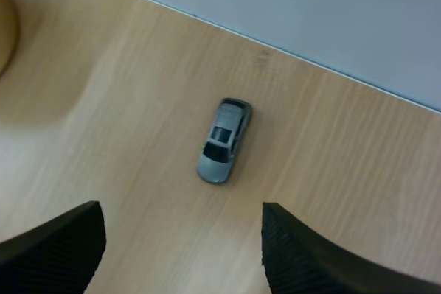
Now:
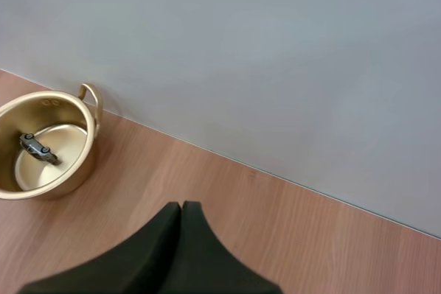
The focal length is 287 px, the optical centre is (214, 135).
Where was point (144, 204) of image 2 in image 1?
[84, 106]
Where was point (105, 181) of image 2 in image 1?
[31, 70]
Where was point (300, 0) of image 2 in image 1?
out of view
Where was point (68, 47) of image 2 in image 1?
out of view
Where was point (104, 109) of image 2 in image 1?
out of view
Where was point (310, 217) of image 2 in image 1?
[363, 138]
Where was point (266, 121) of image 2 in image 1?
out of view
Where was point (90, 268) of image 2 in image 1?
on the gripper
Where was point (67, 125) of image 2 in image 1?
out of view
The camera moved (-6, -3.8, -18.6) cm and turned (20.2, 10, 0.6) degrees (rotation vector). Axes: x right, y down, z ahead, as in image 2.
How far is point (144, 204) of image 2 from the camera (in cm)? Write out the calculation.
Match in image 1: (84, 106)
Lens distortion: small
Without the rotation = (84, 106) rotated by (-20.2, -10, -0.6) degrees = (12, 213)
Disparity in x = 12 - 144 = -132 px
Pixels from centre = 12 - 214 = -202 px
Depth = (focal length * move right - pixels from centre * move ahead) / disparity = (287 * (-6) - (-202) * (-18.6)) / (-132) = (-1722 - 3757.2) / (-132) = -5479.2 / (-132) = 41.5 cm
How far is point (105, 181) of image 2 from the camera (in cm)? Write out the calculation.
Match in image 1: (31, 70)
Lens distortion: small
Without the rotation = (31, 70) rotated by (-20.2, -10, -0.6) degrees = (-45, 173)
Disparity in x = -45 - 105 = -150 px
Pixels from centre = -45 - 214 = -259 px
Depth = (focal length * move right - pixels from centre * move ahead) / disparity = (287 * (-6) - (-259) * (-18.6)) / (-150) = (-1722 - 4817.4) / (-150) = -6539.4 / (-150) = 43.6 cm
